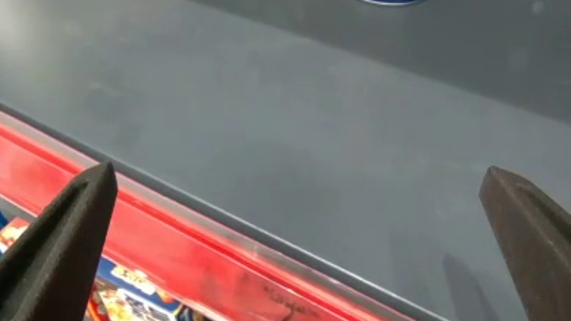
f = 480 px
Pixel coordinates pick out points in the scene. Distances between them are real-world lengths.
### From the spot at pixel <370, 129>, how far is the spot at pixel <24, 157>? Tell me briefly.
Around 15.3 cm, point to point.

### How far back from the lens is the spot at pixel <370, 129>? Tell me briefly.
21.3 cm.

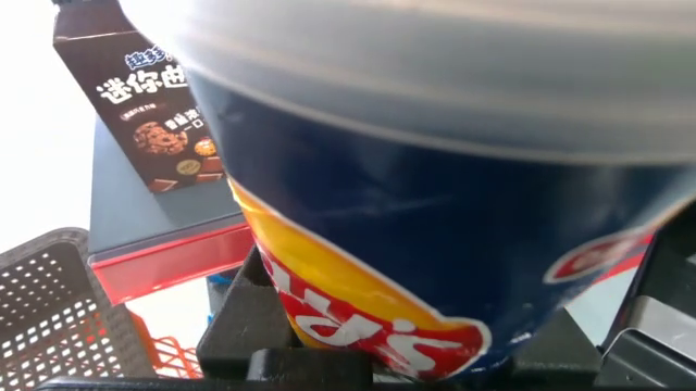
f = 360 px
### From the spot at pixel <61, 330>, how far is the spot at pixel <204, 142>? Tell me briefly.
Around 32.7 cm, point to point.

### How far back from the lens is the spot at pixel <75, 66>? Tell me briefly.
23.3 cm.

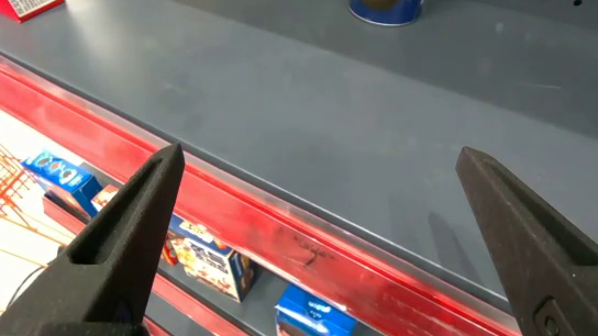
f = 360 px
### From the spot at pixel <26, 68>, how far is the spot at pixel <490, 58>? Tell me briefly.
Around 30.6 cm, point to point.

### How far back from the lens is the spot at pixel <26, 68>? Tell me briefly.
23.1 cm.

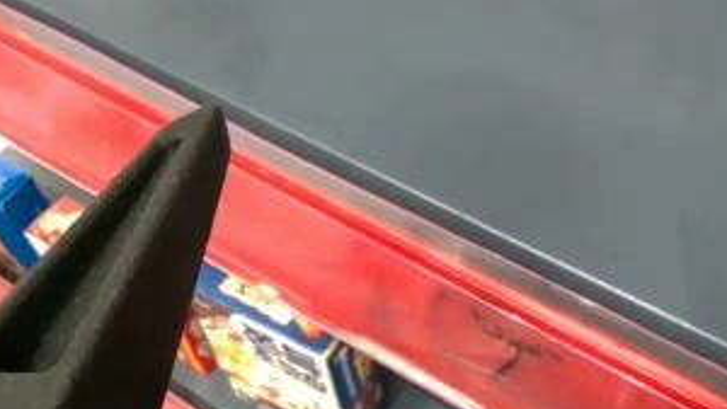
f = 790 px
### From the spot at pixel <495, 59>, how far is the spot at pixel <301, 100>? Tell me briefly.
Around 5.1 cm, point to point.

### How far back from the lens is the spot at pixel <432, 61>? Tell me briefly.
20.5 cm.

